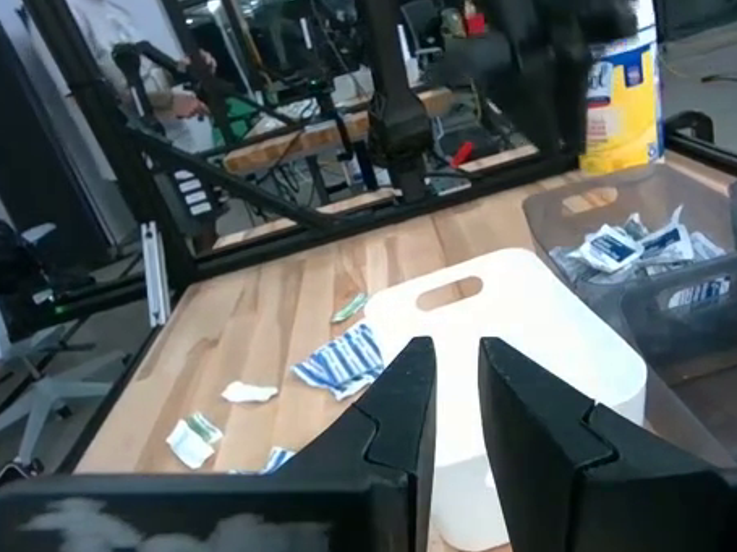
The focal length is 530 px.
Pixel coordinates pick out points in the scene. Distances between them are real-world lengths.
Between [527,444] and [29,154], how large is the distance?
14.909 feet

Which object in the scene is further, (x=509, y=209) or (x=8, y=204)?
(x=8, y=204)

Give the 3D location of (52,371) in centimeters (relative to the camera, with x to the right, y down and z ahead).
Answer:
(-159.7, 48.7, 282.5)

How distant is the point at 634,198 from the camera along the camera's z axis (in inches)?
19.17

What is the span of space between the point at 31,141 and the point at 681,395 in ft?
14.525

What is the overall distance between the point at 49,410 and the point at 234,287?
201.2 centimetres

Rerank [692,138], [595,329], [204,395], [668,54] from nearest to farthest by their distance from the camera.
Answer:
[595,329], [204,395], [692,138], [668,54]

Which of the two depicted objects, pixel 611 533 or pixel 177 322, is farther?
pixel 177 322

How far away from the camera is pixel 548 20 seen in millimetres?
344

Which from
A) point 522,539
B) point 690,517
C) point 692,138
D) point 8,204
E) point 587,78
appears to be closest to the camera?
point 690,517

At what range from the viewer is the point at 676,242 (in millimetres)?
409

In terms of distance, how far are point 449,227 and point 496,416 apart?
62.4 centimetres

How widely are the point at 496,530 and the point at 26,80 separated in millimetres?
4457

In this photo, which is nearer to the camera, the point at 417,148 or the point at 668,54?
the point at 417,148

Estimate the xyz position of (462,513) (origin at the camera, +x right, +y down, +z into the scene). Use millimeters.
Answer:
(50, 125, 272)

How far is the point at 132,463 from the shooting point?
463mm

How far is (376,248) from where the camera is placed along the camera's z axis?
71.6 cm

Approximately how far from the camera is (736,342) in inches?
13.11

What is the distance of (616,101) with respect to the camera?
1.989ft

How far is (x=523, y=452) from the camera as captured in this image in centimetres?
7.8

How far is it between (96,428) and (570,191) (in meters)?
0.513

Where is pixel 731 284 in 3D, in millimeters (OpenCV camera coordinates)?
(233, 5, 317)

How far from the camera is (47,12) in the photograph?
657 mm
